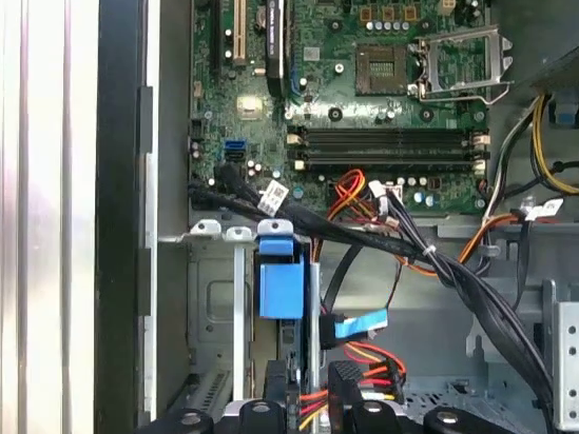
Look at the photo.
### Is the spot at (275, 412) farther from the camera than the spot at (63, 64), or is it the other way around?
The spot at (63, 64).

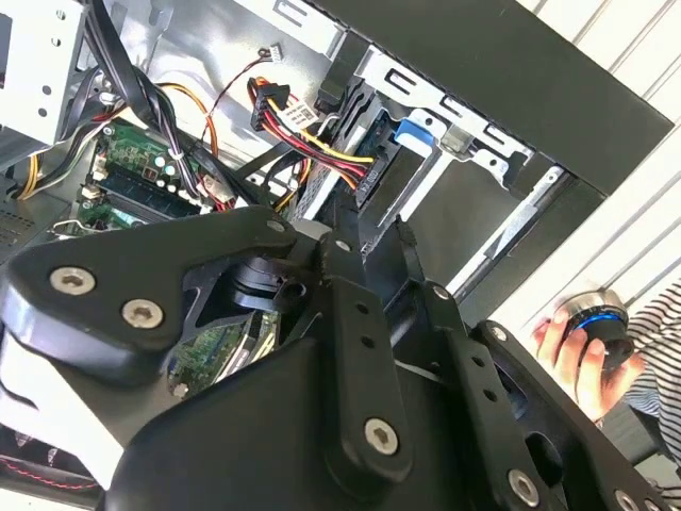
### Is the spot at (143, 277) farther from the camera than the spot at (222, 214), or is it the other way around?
The spot at (222, 214).

